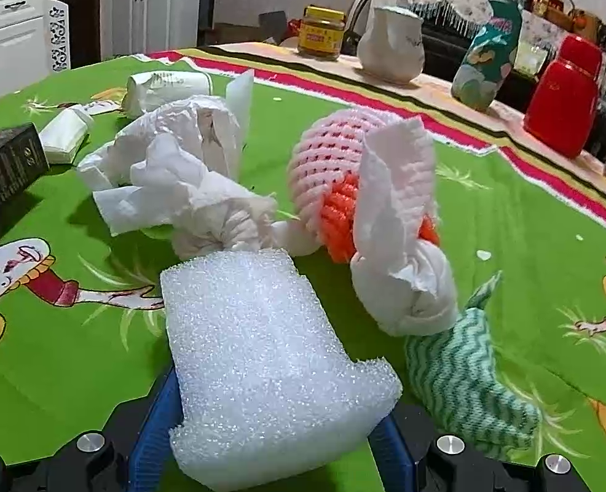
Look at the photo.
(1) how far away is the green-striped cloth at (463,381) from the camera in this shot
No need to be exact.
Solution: about 13 centimetres
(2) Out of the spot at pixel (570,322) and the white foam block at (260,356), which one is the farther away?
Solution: the spot at pixel (570,322)
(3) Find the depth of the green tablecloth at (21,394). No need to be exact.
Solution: about 12 centimetres
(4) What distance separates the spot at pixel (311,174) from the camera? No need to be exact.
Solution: about 19 centimetres
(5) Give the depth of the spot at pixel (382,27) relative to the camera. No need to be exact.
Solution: about 58 centimetres
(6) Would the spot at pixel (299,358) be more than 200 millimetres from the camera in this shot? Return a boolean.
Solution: false
